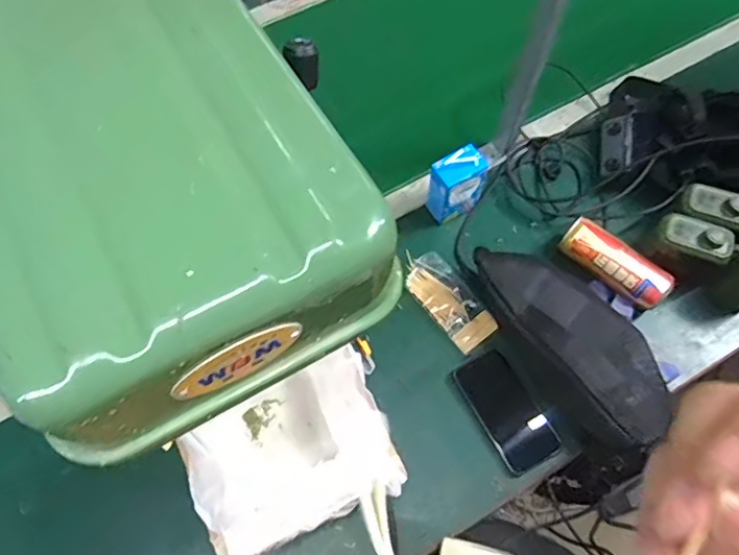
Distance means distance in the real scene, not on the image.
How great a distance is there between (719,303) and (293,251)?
782 mm

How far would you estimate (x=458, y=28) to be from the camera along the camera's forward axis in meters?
1.57

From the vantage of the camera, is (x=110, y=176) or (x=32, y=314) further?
(x=110, y=176)

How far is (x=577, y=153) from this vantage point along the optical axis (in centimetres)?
88.2

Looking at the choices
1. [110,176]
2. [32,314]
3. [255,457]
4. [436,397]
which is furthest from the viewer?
[436,397]

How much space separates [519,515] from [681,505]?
1.904 ft

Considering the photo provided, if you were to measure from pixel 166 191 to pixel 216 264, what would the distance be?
3.4 cm

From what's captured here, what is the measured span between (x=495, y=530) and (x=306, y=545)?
8.73 inches

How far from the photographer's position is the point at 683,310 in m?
0.81

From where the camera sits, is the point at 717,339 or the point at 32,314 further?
the point at 717,339

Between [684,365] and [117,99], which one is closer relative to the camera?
[117,99]

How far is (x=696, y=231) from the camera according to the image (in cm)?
74.2

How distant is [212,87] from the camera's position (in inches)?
8.71

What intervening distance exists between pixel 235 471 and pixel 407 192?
495mm

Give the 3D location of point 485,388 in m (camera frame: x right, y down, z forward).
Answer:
(0.148, 0.142, 0.749)

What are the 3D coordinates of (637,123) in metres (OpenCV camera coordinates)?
(0.395, -0.227, 0.867)

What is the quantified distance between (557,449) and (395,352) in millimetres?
231

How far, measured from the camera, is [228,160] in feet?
0.68

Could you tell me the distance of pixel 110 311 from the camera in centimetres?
18.0

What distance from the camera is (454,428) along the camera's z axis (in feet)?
2.41

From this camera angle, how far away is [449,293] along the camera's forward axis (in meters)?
0.81

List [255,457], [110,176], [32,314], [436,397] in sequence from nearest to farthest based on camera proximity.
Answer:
[32,314]
[110,176]
[255,457]
[436,397]

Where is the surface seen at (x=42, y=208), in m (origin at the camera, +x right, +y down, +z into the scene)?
(-0.108, -0.023, 0.193)
